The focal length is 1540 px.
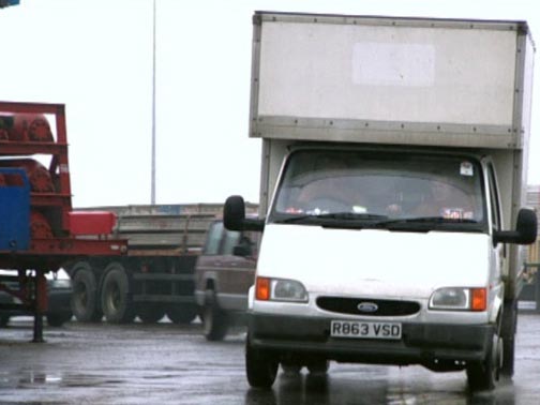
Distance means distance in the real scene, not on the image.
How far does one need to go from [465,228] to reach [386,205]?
25.5 inches

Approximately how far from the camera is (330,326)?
435 inches

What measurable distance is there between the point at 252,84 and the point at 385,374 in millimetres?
3792

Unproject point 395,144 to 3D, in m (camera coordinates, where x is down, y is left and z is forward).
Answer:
(-0.47, -1.01, 12.30)

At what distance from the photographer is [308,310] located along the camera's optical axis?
11075mm

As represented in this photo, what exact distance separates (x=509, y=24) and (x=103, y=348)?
29.0 feet

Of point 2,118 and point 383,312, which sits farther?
point 2,118

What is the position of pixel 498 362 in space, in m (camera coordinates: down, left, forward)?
(1.35, -1.93, 12.97)

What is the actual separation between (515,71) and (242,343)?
1084 centimetres

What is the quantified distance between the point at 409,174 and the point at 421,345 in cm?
170

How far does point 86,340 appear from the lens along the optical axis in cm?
2190

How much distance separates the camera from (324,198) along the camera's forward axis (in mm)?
12002

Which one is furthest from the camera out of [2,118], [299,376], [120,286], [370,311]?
[120,286]

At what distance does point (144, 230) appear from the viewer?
29692 mm

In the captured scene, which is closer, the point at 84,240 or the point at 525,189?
the point at 525,189

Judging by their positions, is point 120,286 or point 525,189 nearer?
point 525,189

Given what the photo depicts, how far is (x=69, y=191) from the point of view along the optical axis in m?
19.8

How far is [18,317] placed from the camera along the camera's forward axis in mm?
33391

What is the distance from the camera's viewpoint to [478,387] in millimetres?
12166

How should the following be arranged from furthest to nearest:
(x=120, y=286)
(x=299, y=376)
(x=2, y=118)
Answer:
(x=120, y=286) → (x=2, y=118) → (x=299, y=376)

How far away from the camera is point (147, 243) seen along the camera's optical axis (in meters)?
29.4

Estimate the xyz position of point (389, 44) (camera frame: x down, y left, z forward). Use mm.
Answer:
(-1255, -949, 12211)

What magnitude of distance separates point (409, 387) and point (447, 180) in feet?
6.52
